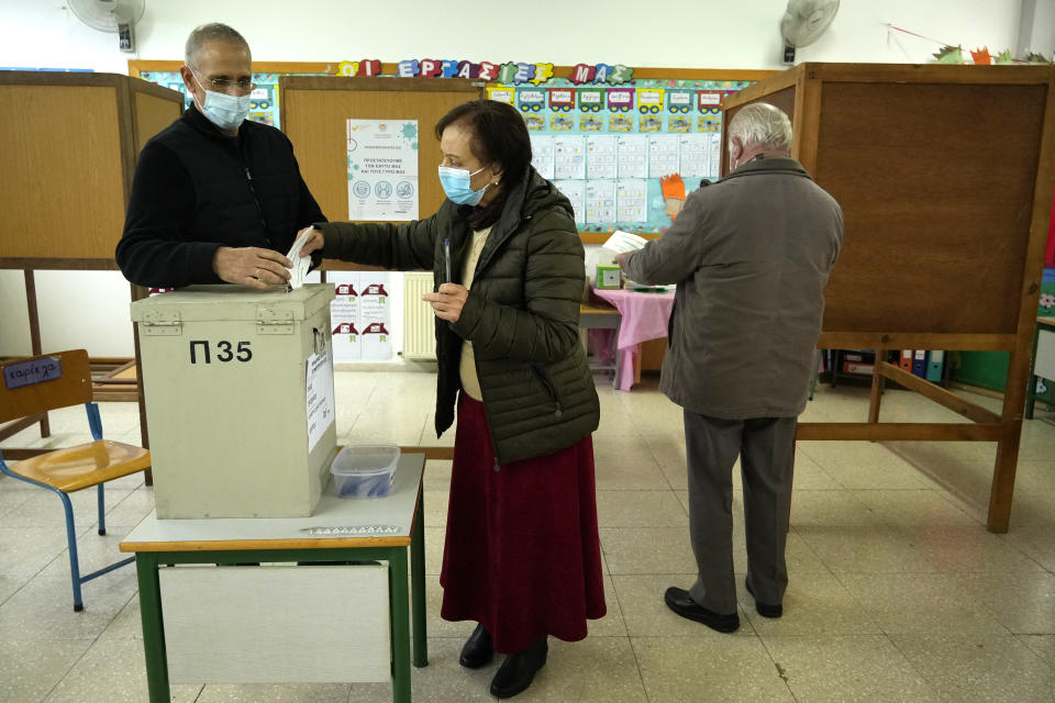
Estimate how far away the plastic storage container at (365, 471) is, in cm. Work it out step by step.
Edge pixels: (330, 470), (396, 470)
True span ≈ 14.7 cm
Apparent span = 396 − 330 = 66 px
Focal length ≈ 720 px
Depth = focal length × true span / apparent span = 720 × 14.7 / 66 = 160.4 cm
